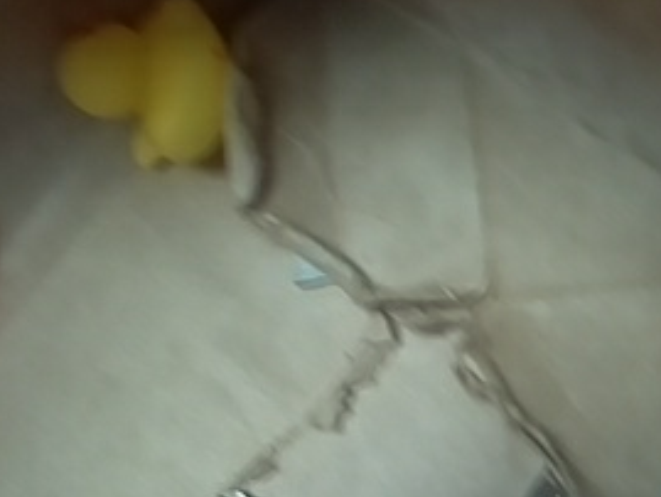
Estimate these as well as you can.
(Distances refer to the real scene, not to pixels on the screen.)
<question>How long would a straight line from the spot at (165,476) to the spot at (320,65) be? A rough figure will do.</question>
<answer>approximately 88 mm</answer>
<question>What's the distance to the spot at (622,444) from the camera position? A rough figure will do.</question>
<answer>approximately 139 mm</answer>
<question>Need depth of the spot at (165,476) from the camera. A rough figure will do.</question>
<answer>approximately 155 mm</answer>
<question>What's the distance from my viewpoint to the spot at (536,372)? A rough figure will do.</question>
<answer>approximately 146 mm</answer>
